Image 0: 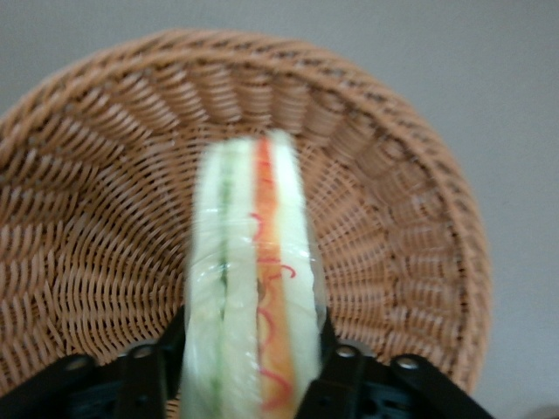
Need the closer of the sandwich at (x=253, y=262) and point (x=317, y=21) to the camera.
The sandwich at (x=253, y=262), I think.
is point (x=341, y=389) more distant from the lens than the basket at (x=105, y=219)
no
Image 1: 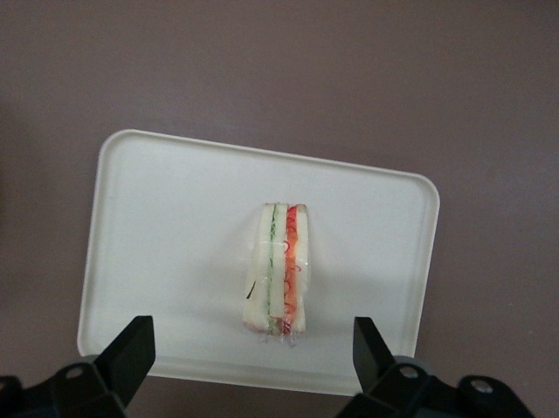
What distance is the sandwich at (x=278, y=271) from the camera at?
About 323 millimetres.
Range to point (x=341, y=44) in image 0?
Its depth is about 223 millimetres.
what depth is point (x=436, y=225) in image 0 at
191 millimetres from the camera.
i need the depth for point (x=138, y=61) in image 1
Its depth is about 366 millimetres.
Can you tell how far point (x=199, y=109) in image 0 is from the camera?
192 millimetres from the camera.
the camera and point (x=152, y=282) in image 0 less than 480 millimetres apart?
yes
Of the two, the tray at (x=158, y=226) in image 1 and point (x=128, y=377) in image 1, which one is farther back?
I think the tray at (x=158, y=226) in image 1.
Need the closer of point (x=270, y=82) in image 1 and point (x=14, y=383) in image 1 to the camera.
point (x=14, y=383) in image 1
